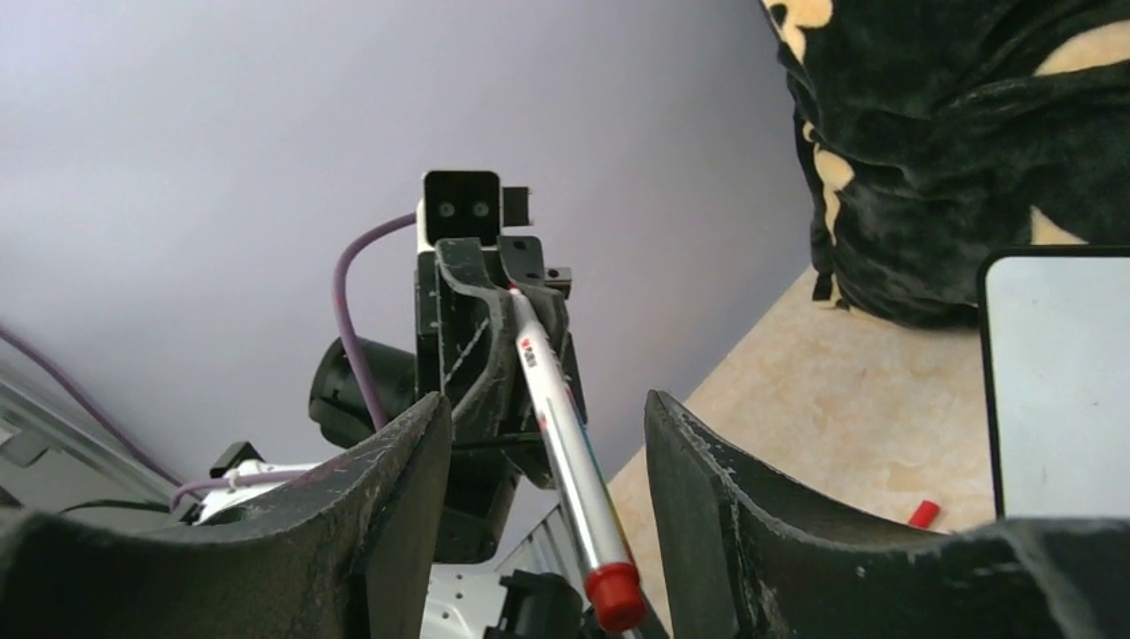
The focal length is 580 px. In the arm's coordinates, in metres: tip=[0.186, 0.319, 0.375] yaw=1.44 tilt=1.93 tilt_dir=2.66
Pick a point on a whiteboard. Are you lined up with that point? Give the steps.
Whiteboard: at (1053, 289)
Spot straight below the gripper: (550, 402)
Error right in the image ≈ 0.174 m
Error up in the image ≈ 0.133 m
Image right, in the arm's axes = (cos(yaw), sin(yaw)) = (cos(1.44), sin(1.44)) = (0.130, 0.991)
Image up, in the arm's axes = (-sin(yaw), cos(yaw)) = (-0.991, 0.130)
Move = error right × image right + error up × image up = 0.174 × (0.130, 0.991) + 0.133 × (-0.991, 0.130) = (-0.109, 0.190) m
New position = tip + move = (0.186, 0.319) + (-0.109, 0.190) = (0.077, 0.509) m
Distance to move = √((-0.109)² + 0.190²) = 0.219 m
Lined up (within 0.02 m)? 0.219 ≥ 0.02, so no
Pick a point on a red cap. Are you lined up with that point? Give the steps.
Red cap: at (613, 593)
Spot straight below the gripper: (550, 402)
Error right in the image ≈ 0.007 m
Error up in the image ≈ -0.058 m
Image right, in the arm's axes = (cos(yaw), sin(yaw)) = (cos(1.44), sin(1.44)) = (0.130, 0.991)
Image up, in the arm's axes = (-sin(yaw), cos(yaw)) = (-0.991, 0.130)
Move = error right × image right + error up × image up = 0.007 × (0.130, 0.991) + (-0.058) × (-0.991, 0.130) = (0.058, -0.001) m
New position = tip + move = (0.186, 0.319) + (0.058, -0.001) = (0.244, 0.318) m
Distance to move = √(0.058² + (-0.001)²) = 0.058 m
Lined up (within 0.02 m)? 0.058 ≥ 0.02, so no
